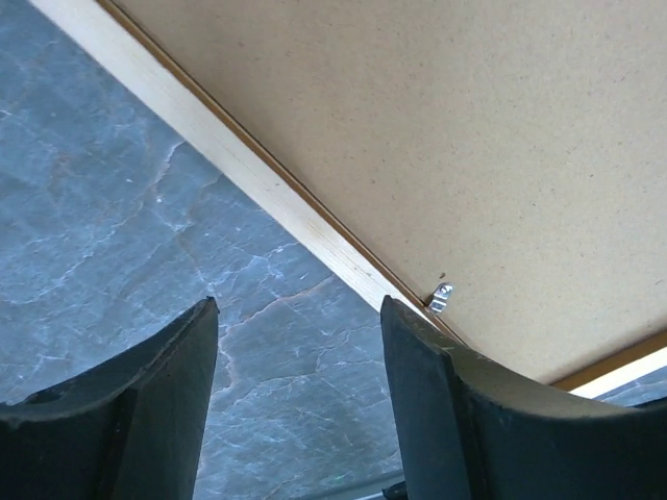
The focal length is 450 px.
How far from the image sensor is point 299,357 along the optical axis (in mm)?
258

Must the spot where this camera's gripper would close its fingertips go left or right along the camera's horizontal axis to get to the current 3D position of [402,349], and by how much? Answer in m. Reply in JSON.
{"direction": "right", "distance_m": 0.029}

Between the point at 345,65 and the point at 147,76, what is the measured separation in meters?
0.07

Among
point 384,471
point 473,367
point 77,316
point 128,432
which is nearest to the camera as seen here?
point 128,432

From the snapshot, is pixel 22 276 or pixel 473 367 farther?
pixel 22 276

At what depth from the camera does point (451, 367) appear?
0.295 ft

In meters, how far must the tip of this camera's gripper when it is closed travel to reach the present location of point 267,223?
0.07

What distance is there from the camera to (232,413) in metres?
0.28

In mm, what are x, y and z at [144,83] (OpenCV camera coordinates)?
(-70, -61, 161)

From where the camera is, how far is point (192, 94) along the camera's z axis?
0.16 metres

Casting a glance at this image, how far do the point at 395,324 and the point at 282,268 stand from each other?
102 mm

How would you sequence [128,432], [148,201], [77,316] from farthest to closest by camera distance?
[77,316] → [148,201] → [128,432]

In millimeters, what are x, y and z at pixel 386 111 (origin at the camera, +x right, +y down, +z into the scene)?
(20, -54, 179)

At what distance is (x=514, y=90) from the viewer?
0.18 m

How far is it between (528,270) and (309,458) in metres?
0.20

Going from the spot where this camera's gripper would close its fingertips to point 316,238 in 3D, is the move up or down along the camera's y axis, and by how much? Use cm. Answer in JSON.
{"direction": "up", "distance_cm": 2.4}

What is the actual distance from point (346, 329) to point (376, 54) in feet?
0.46

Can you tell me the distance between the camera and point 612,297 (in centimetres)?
23.7

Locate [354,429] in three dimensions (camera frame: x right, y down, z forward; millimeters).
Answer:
(14, 119, 300)

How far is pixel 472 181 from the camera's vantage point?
7.75 inches

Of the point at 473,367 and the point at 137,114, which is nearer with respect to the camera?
the point at 473,367

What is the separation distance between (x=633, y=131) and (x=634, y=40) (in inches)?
1.43

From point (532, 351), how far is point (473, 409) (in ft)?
0.67

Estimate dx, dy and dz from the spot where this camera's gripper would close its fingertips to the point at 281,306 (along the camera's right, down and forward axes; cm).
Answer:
(-1.6, 1.1, 8.6)

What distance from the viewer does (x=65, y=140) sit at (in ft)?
0.58

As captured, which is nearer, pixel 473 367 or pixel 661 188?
pixel 473 367

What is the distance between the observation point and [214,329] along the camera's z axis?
0.14 meters
